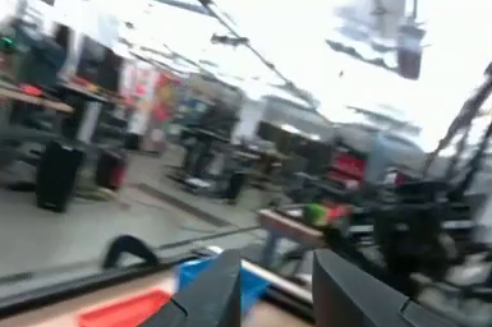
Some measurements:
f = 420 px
The orange basket at 110,321 — left of the gripper or not? -> yes
Give the vertical distance between the gripper's pointing direction and the orange basket at 110,321 in the hand-mounted camera view. Reply in plain English. -> Move 231 millimeters down.
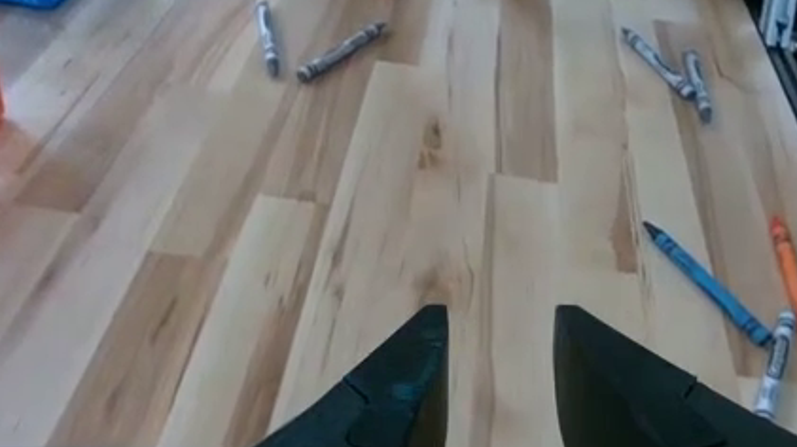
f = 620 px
The grey crayon at 322,63 — left of the gripper or not? -> yes
Give the vertical distance between the gripper's pointing direction and the grey crayon at 322,63 in the hand-mounted camera view. Reply in plain English. -> Move 19 millimeters up.
